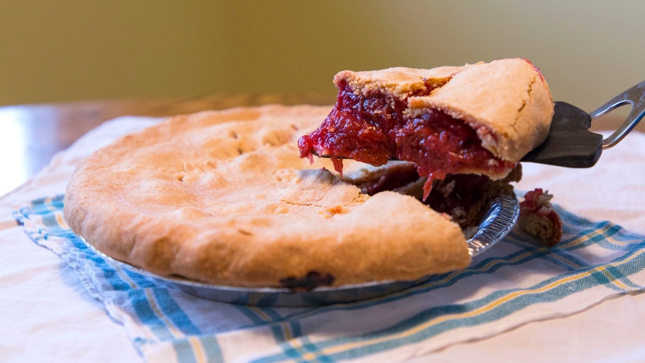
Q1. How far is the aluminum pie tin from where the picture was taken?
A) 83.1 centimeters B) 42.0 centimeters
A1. B)

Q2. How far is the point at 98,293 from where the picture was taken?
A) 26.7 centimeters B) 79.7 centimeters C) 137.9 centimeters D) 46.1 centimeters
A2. D)

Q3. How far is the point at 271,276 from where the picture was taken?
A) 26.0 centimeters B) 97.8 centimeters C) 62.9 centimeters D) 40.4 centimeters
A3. D)

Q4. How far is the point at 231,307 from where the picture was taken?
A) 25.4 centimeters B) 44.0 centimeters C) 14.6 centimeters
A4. B)

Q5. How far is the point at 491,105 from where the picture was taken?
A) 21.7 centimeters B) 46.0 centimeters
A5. B)

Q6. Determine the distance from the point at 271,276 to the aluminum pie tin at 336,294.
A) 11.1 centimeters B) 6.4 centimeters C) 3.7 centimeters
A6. C)

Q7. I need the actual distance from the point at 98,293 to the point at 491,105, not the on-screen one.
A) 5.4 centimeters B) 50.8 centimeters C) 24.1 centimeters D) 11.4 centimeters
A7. C)

